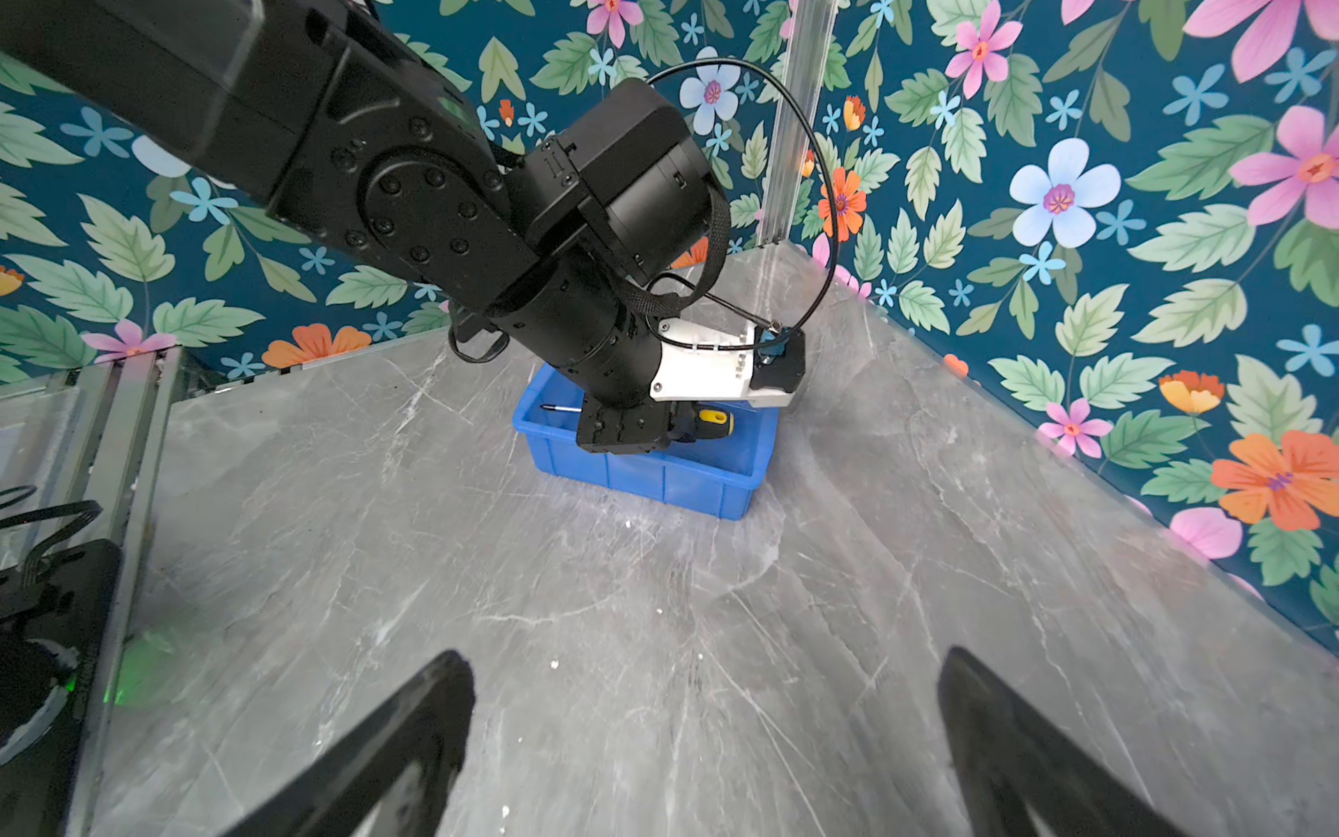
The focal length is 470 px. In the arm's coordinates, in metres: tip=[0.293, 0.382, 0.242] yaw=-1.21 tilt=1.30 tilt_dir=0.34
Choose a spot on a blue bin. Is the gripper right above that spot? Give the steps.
Blue bin: pixel (704, 478)
Where the gripper would land: below the image
Offset right in the image ≈ 0.025 m
Offset up in the image ≈ 0.184 m
Image right, in the arm's axes = (cos(yaw), sin(yaw)) = (cos(-1.21), sin(-1.21)) = (0.353, -0.936)
Image up, in the arm's axes = (-sin(yaw), cos(yaw)) = (0.936, 0.353)
Move = offset right * image right + offset up * image up = 0.025 * (0.353, -0.936) + 0.184 * (0.936, 0.353) = (0.181, 0.042) m
New position = tip + move = (0.293, 0.382) + (0.181, 0.042) = (0.474, 0.424) m
Distance to move = sqrt(0.181^2 + 0.042^2) = 0.186 m
Lined up (within 0.02 m)? 0.186 >= 0.02, so no
